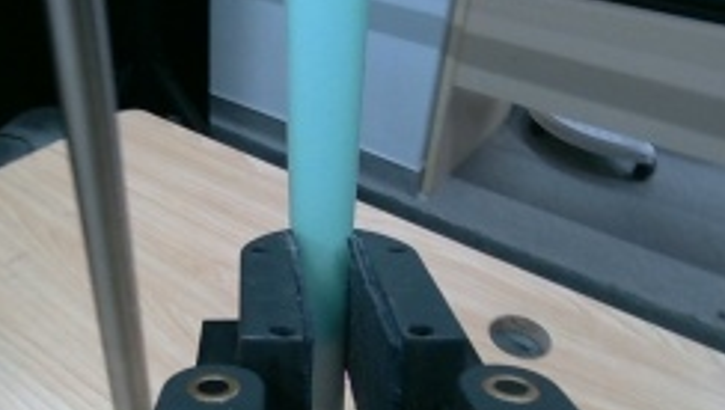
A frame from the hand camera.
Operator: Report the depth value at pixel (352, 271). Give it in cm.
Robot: 10.1 cm, roughly.
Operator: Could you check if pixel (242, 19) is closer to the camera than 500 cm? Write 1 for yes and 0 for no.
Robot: 1
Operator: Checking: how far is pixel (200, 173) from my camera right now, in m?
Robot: Looks like 0.703 m.
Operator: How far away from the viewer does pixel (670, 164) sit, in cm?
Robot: Its depth is about 211.1 cm.
